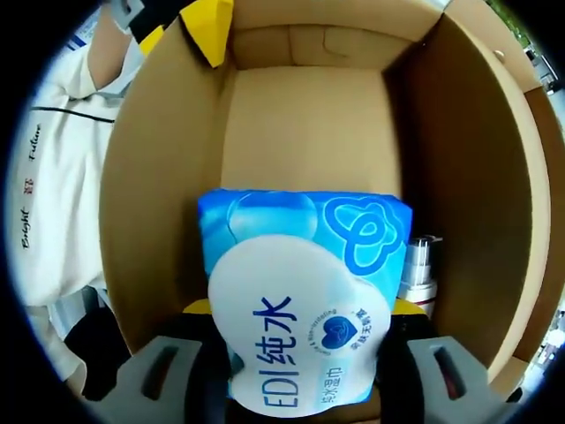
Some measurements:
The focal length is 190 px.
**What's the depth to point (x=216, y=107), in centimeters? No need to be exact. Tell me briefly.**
The z-distance from the camera to point (x=216, y=107) is 10 cm.

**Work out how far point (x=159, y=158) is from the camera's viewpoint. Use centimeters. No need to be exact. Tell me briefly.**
The range from the camera to point (x=159, y=158) is 6 cm.

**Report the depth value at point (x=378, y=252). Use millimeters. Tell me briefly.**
In this image, the depth of point (x=378, y=252) is roughly 66 mm.

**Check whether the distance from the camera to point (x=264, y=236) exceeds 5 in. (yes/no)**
no

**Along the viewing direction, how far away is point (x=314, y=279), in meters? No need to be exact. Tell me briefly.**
In this image, the depth of point (x=314, y=279) is roughly 0.06 m.

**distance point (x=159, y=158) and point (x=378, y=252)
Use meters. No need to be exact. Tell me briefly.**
A straight line from point (x=159, y=158) to point (x=378, y=252) would be 0.10 m long.

